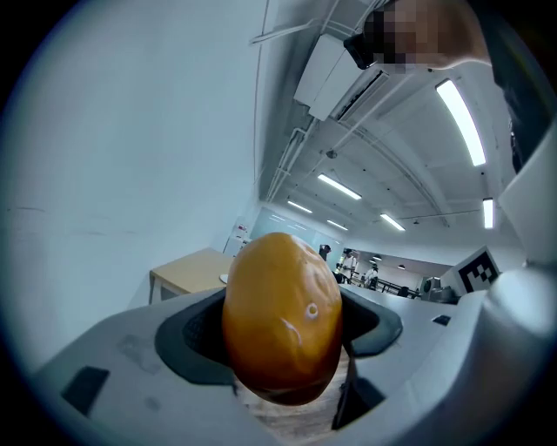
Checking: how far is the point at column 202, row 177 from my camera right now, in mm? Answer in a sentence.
Looking through the camera, the point at column 202, row 177 is about 709 mm away.

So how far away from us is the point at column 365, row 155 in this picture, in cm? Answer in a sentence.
The estimated depth of the point at column 365, row 155 from the camera is 236.6 cm.

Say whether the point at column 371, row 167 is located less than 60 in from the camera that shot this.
no

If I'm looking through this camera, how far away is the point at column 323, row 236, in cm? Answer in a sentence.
In this image, the depth of the point at column 323, row 236 is roughly 539.1 cm.

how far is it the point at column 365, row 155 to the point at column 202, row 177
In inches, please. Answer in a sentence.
The actual distance between the point at column 365, row 155 and the point at column 202, row 177 is close to 120.3 in.

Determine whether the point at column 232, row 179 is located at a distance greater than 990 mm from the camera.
yes

